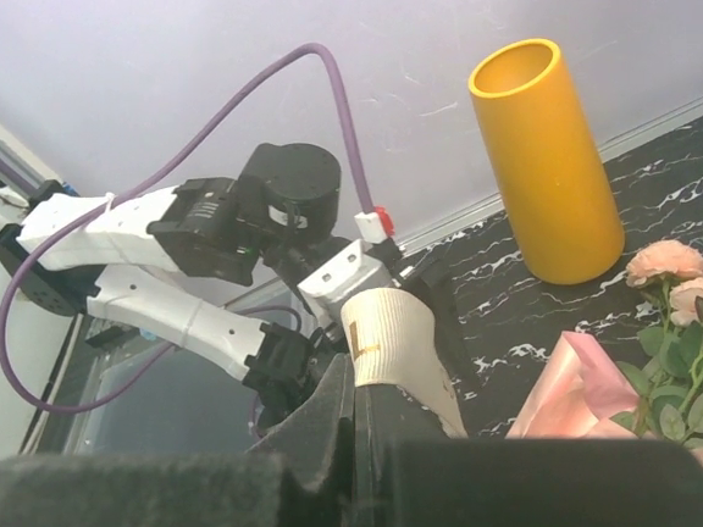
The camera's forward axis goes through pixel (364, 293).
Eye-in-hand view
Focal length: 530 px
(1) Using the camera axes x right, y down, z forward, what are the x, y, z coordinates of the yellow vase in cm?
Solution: [19.0, -11.4, 53.3]
